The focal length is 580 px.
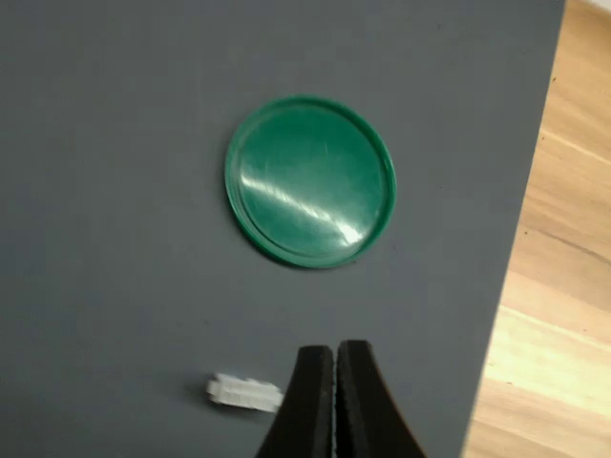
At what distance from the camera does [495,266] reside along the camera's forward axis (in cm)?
30.3

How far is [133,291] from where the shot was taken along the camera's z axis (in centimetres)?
25.3

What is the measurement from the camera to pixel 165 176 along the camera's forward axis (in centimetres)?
26.8

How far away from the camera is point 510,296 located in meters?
0.30

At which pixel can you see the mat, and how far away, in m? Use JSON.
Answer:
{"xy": [115, 191], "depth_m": 0.261}

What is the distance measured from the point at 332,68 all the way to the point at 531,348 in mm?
179

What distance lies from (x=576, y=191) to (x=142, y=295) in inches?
9.61

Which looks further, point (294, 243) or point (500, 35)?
point (500, 35)

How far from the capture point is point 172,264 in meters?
0.26

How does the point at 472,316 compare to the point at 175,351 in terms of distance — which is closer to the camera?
the point at 175,351

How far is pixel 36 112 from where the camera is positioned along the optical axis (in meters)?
0.26

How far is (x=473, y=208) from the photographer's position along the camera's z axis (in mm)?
308

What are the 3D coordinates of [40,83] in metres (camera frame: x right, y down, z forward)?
(-0.119, -0.065, 0.263)

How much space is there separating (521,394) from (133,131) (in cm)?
23.0

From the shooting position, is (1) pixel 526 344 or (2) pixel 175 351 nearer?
(2) pixel 175 351

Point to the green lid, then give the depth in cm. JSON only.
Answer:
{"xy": [311, 181], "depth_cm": 28.4}

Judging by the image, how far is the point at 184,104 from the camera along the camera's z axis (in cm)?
27.8

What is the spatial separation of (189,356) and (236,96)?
126 mm

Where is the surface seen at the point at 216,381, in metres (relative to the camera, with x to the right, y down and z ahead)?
(-0.039, 0.066, 0.252)

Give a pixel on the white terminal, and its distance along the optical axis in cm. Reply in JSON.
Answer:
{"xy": [243, 393], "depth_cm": 24.0}
